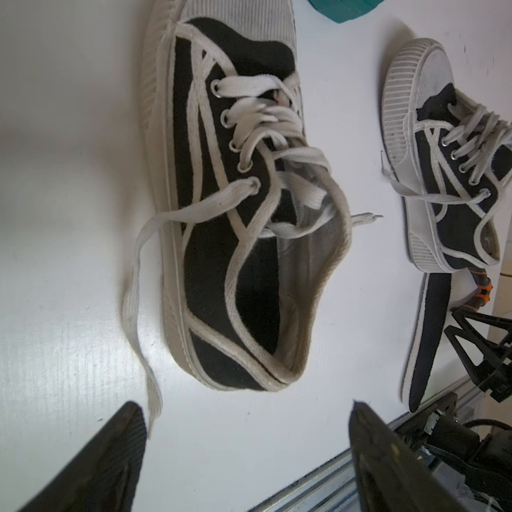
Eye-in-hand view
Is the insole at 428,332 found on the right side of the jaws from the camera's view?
Yes
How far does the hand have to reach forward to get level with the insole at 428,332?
~0.258 metres
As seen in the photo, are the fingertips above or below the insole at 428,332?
Below
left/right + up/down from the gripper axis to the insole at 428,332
Right 0.262 metres; down 0.191 metres
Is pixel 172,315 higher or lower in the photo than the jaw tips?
Higher
